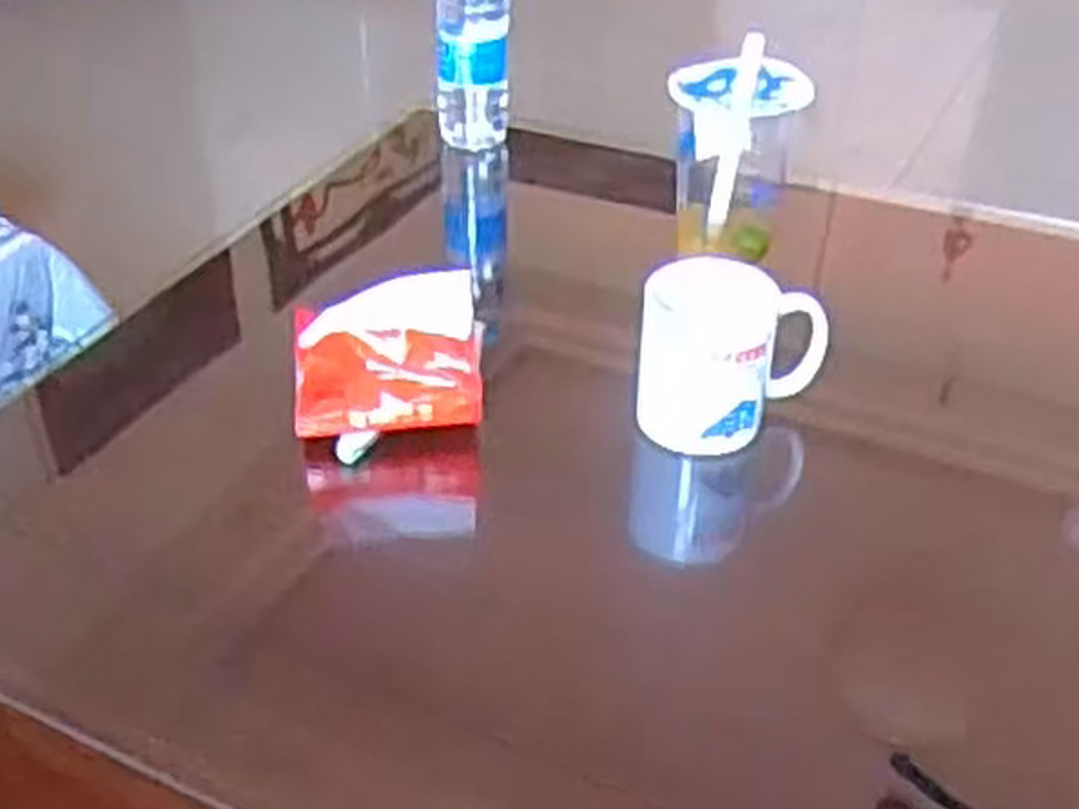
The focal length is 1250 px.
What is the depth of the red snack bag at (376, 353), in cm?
80.4
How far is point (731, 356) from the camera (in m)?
0.751
